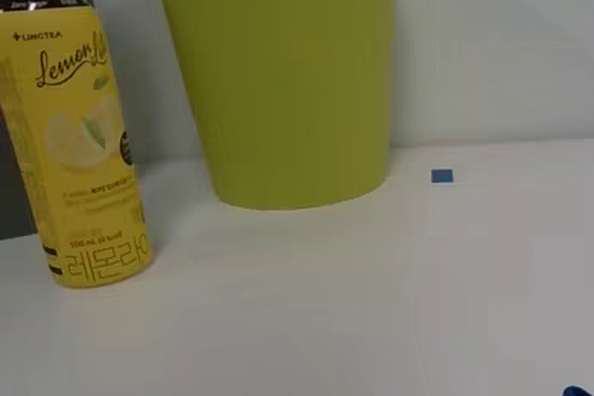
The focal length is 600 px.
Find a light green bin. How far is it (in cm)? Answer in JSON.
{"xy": [282, 25], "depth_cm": 41.4}
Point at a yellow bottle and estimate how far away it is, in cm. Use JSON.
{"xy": [60, 99], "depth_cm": 32.3}
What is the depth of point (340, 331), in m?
0.307
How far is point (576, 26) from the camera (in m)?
0.579
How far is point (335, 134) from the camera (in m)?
0.462
